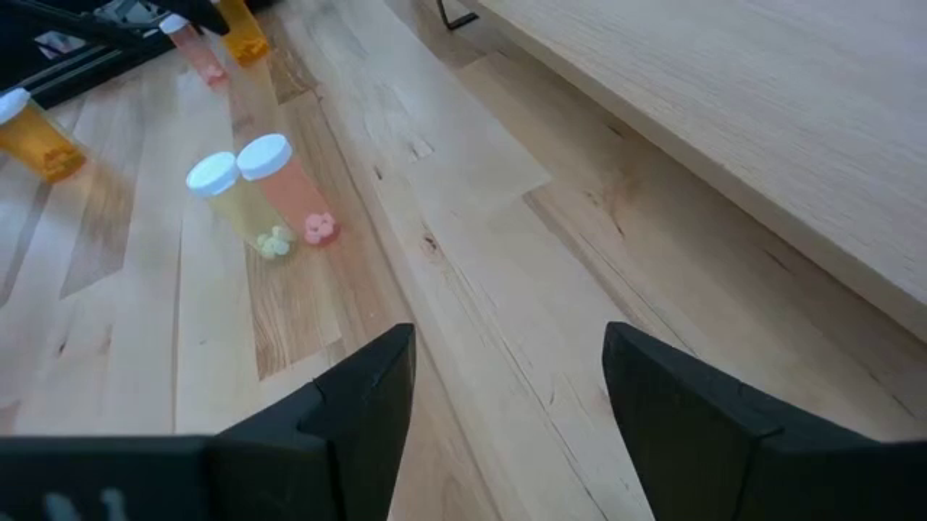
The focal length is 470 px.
From the camera's perspective, should a hand pushing the yellowish bottle at pixel (233, 196) sideways toward the gripper start on its right or left side?
left
To retreat from the yellowish bottle at pixel (233, 196), should a gripper at the image's centre head left or right in the picture?
right
With x growing to the right, is centre_x minus the pink medicine bottle at pixel (268, 164)'s x greater than zero?
yes
